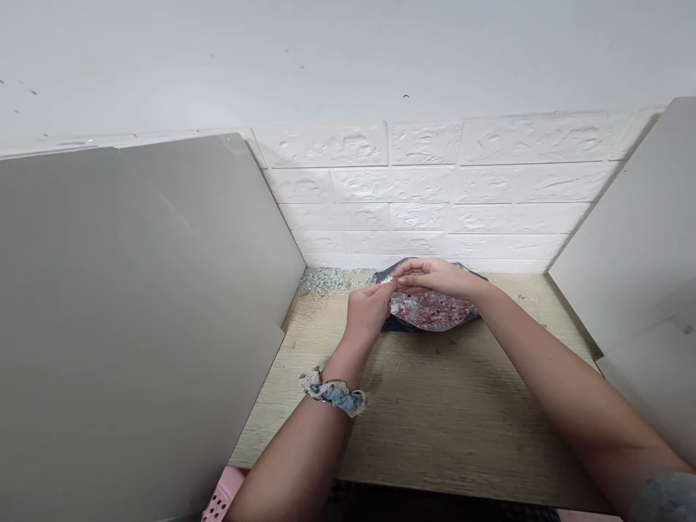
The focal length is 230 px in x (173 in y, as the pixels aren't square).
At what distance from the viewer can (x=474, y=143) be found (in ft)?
0.973

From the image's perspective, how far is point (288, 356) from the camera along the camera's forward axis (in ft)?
1.187

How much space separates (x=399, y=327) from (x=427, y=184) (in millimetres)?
300

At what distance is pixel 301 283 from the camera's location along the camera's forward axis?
514 mm

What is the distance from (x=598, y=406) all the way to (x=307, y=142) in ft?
1.720

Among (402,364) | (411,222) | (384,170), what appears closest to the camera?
(402,364)

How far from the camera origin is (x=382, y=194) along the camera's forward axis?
0.386 metres

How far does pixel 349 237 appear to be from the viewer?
0.481 metres

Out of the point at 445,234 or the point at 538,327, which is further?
the point at 445,234

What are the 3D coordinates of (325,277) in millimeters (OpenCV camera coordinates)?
(-46, 49, 517)

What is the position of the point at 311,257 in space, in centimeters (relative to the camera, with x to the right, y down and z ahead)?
(-8.0, -1.2, 55.3)

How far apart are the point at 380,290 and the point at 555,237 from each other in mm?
366

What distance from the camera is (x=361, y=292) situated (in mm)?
296

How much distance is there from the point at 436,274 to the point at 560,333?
0.851 ft

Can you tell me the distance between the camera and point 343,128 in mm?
324

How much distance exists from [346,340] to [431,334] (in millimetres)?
164

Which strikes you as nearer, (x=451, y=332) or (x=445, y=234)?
(x=451, y=332)

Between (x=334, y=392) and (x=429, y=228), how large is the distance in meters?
0.356

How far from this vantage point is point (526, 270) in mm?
441

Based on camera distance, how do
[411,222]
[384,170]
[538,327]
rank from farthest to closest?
[411,222] → [384,170] → [538,327]

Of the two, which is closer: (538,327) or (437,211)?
(538,327)

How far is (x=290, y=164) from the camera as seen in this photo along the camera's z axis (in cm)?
38.4

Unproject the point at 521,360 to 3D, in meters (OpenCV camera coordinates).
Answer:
(0.187, 0.143, 0.224)
